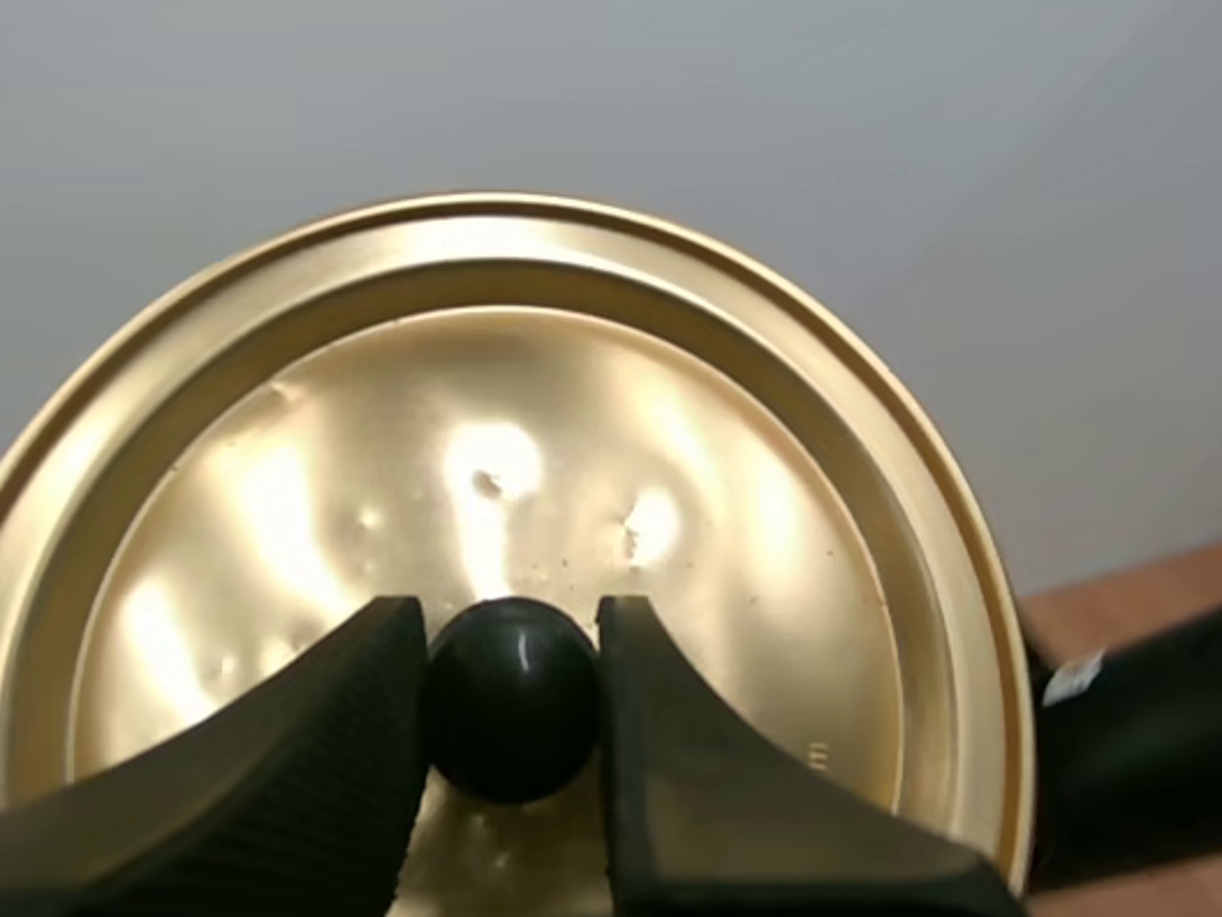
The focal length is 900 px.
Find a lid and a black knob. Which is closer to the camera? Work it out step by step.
Lid: pixel (457, 399), depth ≈ 15.6 cm
Black knob: pixel (512, 665), depth ≈ 12.2 cm
Comparison: 12.2 < 15.6
Answer: black knob
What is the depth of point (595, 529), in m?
0.152
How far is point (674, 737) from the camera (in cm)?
7.8
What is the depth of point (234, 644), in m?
0.139
